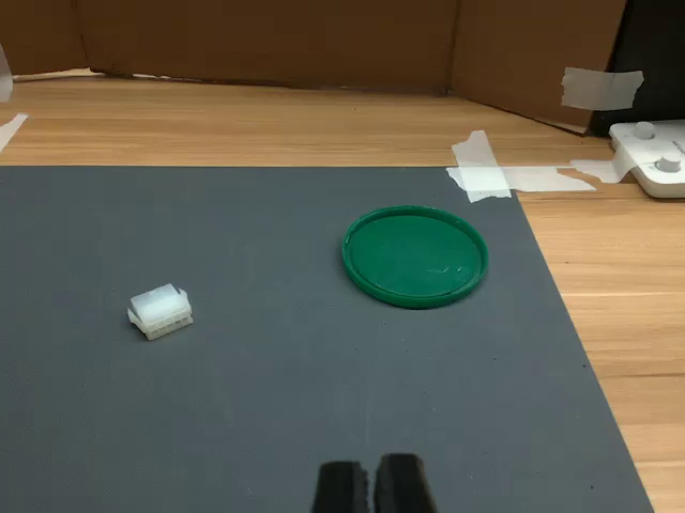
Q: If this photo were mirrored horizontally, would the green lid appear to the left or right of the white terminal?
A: Left.
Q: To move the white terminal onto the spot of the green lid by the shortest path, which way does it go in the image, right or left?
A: Right.
